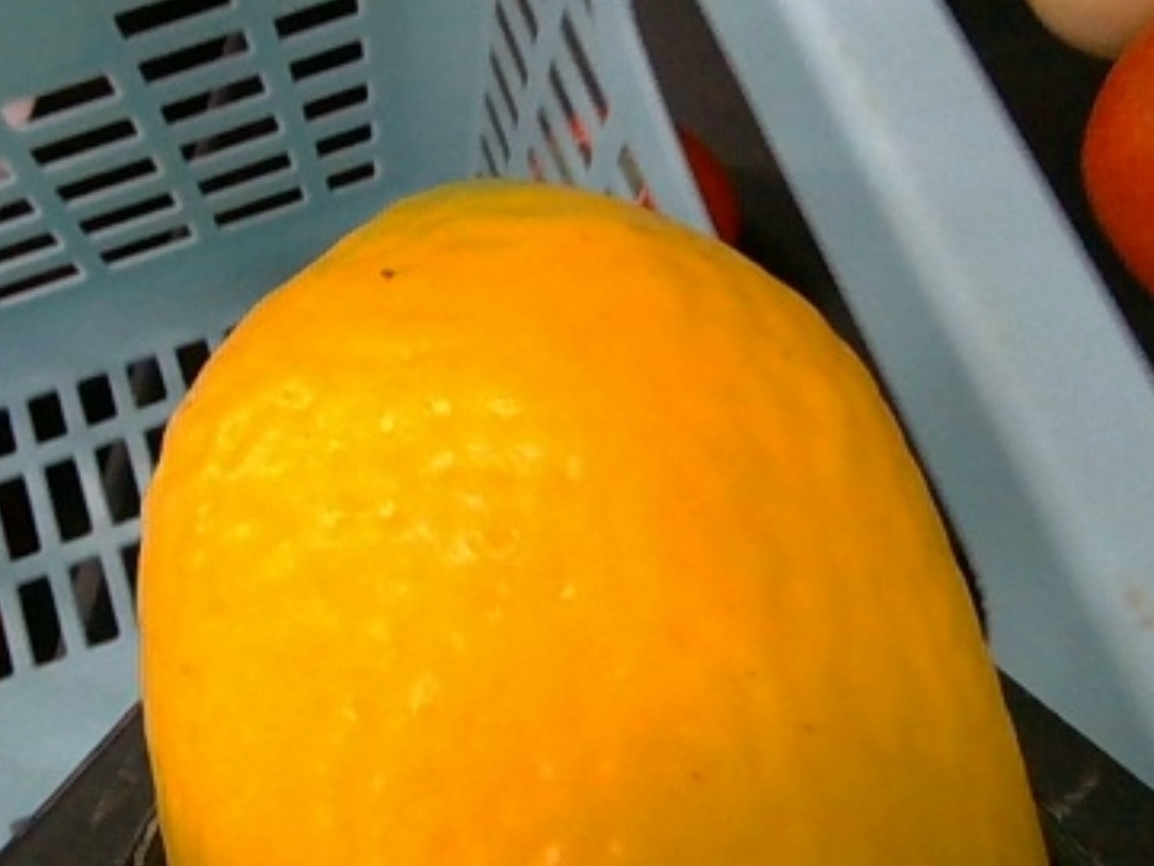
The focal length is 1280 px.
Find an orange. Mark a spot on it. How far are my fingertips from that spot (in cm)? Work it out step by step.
Where the fingertips would meet: pixel (571, 665), depth ~ 10.0 cm
Orange: pixel (592, 797), depth ~ 6.1 cm
Ahead = object depth - fingertip depth = 6.1 - 10.0 = -3.9 cm
Right of the fingertips ~ -0.2 cm
Down from the fingertips ~ -0.3 cm
Distance = sqrt(ahead**2 + right**2 + down**2) = sqrt((-3.9)**2 + (-0.2)**2 + (-0.3)**2) = 3.9 cm
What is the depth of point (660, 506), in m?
0.064
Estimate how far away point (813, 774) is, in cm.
6.2
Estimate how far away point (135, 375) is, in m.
0.328
